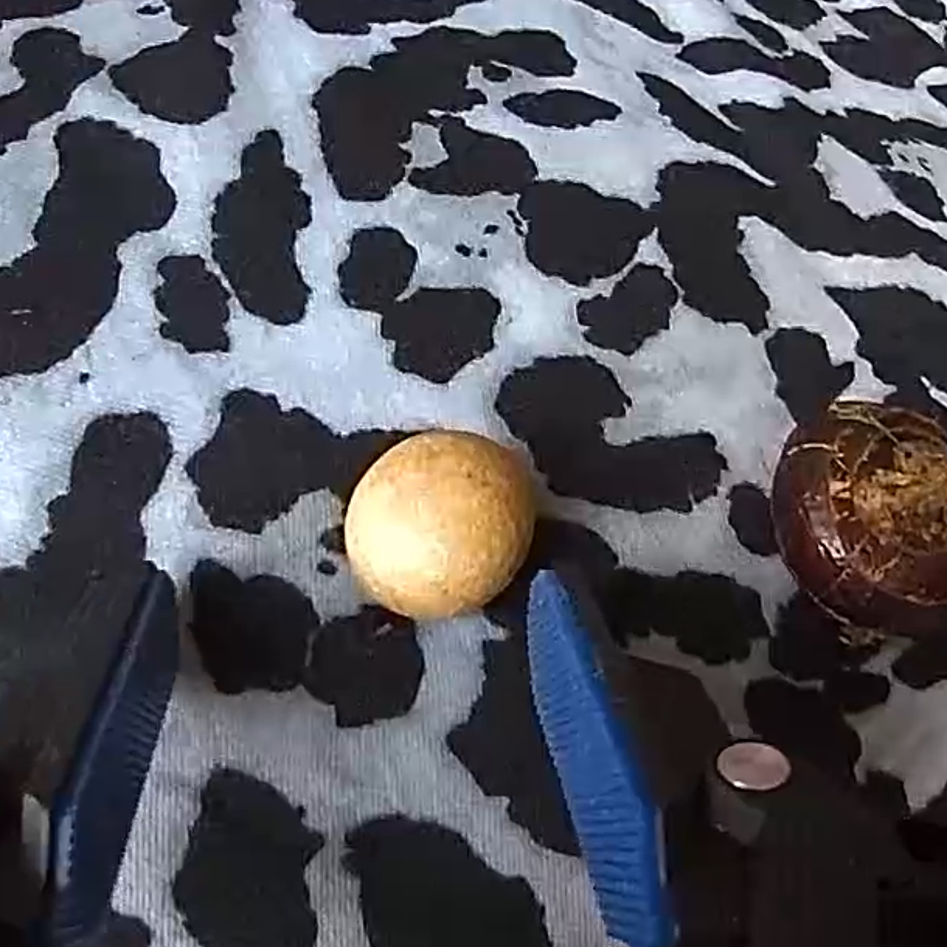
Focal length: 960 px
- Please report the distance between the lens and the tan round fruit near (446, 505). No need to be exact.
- Close to 12 cm.
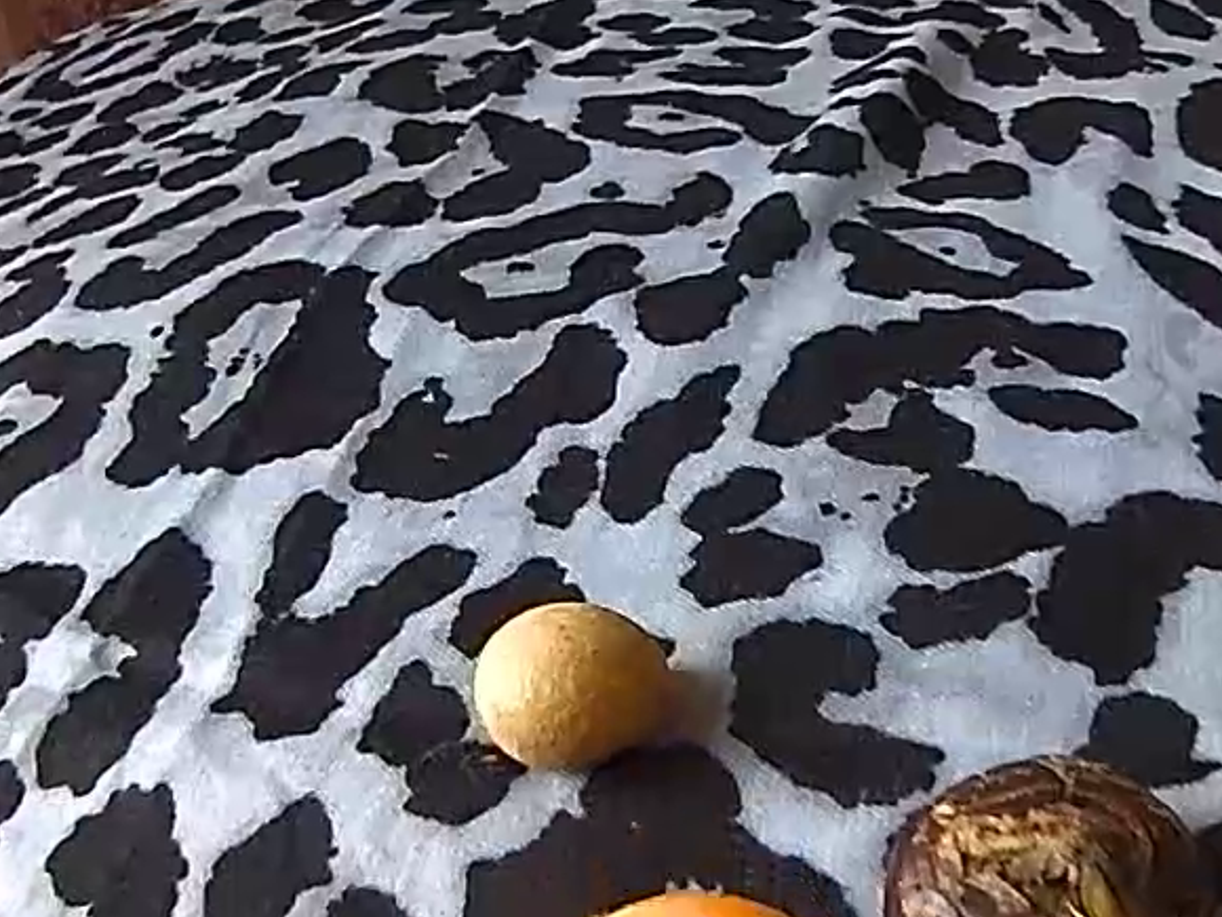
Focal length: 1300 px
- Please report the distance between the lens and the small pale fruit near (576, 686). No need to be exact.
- Close to 18 cm.
